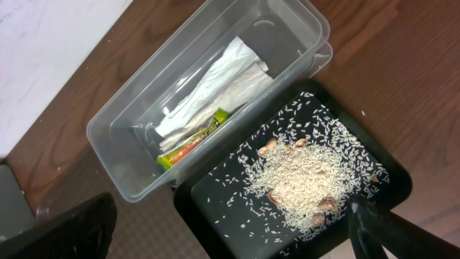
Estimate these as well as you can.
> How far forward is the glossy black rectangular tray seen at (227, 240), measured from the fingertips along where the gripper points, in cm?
18.4
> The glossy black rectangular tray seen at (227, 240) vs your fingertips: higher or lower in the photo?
lower
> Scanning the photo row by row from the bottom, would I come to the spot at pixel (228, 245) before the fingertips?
yes
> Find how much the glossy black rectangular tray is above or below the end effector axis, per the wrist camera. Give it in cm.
down: 23.7
